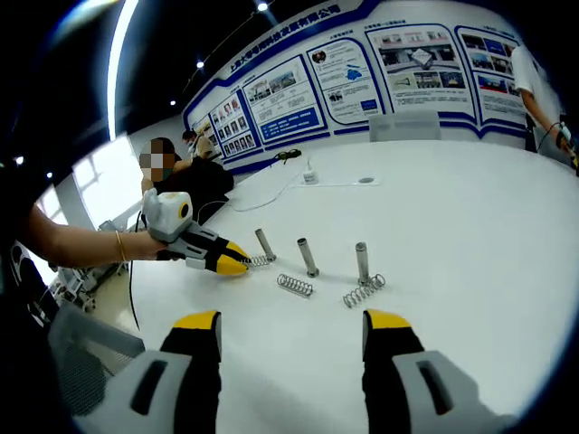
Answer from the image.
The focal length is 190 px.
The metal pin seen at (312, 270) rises 5.5 centimeters from the table.
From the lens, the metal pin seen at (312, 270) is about 24.7 centimeters away.
